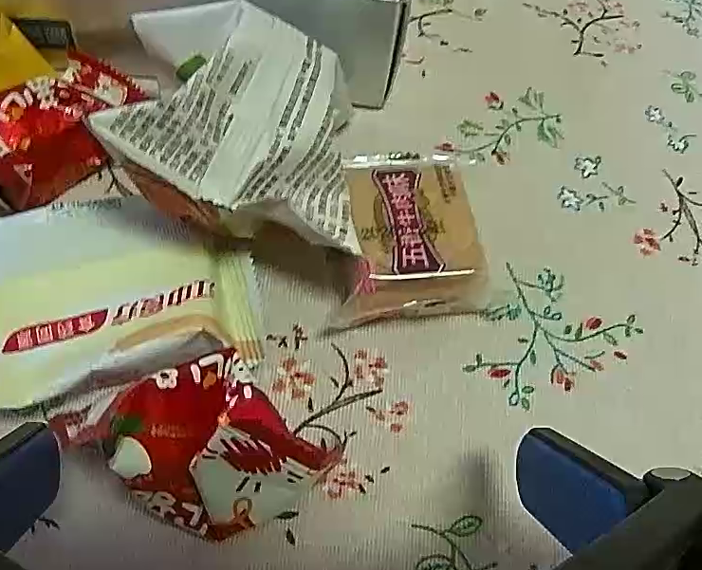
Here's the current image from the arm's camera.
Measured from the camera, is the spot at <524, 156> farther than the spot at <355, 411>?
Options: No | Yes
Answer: Yes
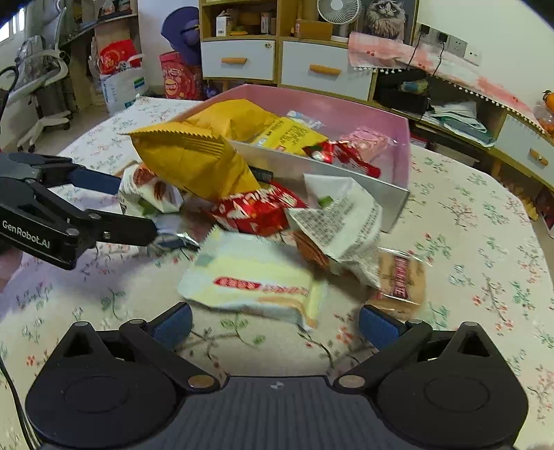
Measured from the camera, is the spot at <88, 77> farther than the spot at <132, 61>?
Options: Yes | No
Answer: Yes
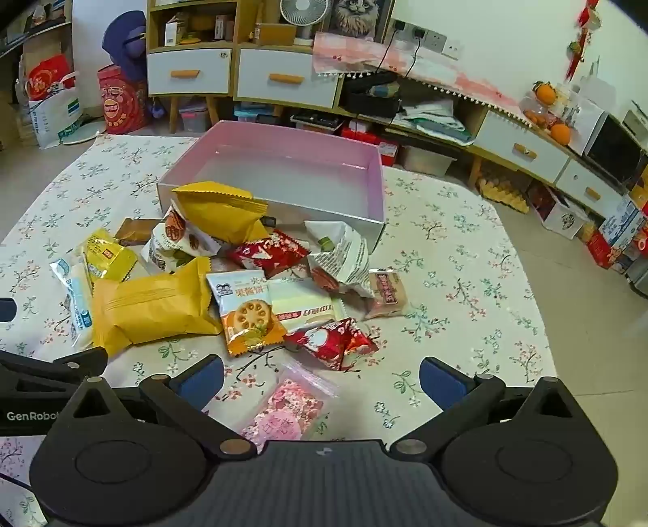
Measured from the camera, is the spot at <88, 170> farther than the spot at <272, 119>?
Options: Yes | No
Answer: No
